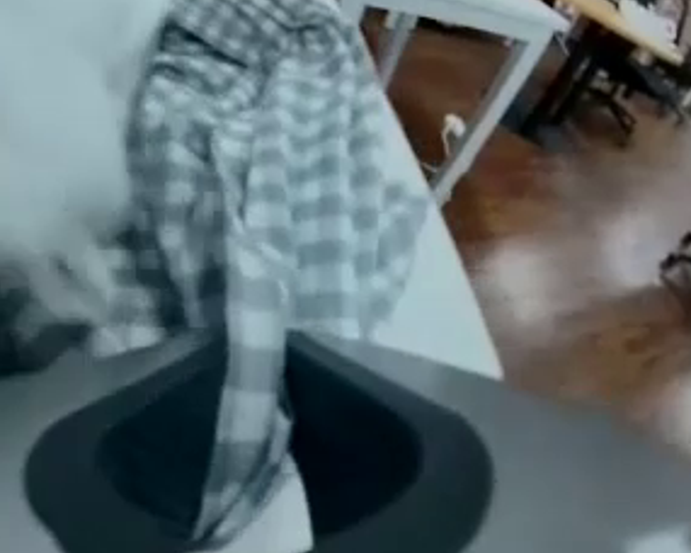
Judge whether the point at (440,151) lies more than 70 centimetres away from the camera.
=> yes
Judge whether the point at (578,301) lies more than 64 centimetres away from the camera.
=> yes
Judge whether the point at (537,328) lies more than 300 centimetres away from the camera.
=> no
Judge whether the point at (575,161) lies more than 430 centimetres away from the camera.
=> no
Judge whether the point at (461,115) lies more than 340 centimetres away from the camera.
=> no
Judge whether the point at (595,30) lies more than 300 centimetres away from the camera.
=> no
